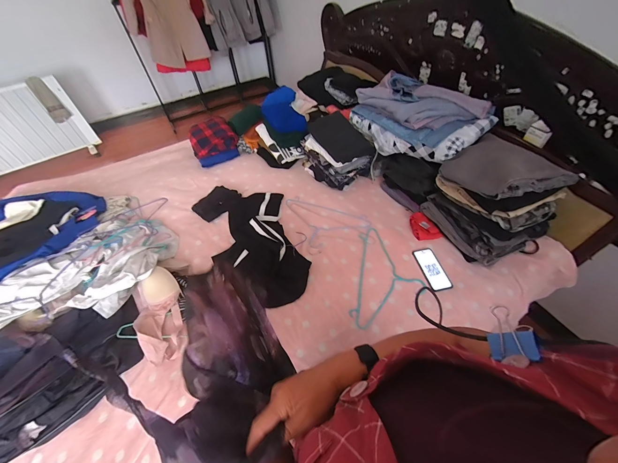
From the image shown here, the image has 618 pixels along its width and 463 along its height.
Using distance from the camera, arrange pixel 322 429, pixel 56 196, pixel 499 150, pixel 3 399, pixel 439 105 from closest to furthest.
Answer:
pixel 322 429, pixel 3 399, pixel 499 150, pixel 439 105, pixel 56 196

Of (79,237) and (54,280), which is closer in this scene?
(54,280)

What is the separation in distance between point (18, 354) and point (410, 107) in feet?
4.880

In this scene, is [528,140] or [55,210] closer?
[528,140]

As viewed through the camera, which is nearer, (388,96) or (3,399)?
(3,399)

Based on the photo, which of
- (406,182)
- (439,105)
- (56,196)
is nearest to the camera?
(439,105)

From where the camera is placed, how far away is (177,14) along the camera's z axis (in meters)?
2.083

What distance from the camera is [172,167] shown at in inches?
58.68

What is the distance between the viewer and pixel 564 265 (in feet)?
3.032

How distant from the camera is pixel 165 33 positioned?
6.995 feet

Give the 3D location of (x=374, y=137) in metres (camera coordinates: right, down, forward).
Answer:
(0.281, -0.404, 1.159)

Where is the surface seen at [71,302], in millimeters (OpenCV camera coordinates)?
(-768, 229, 871)

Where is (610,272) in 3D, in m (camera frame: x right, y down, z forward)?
(1.120, 0.151, 1.002)

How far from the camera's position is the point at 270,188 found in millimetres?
1289

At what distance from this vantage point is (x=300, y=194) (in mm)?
1266

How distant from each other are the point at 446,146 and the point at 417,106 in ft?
0.686

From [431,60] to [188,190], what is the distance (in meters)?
1.333

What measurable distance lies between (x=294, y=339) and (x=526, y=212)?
804mm

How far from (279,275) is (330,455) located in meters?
0.686

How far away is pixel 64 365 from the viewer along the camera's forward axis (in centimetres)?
74.6

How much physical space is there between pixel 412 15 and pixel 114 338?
1793 millimetres

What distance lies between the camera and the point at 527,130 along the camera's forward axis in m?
1.050

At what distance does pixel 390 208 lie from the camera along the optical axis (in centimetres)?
123.1
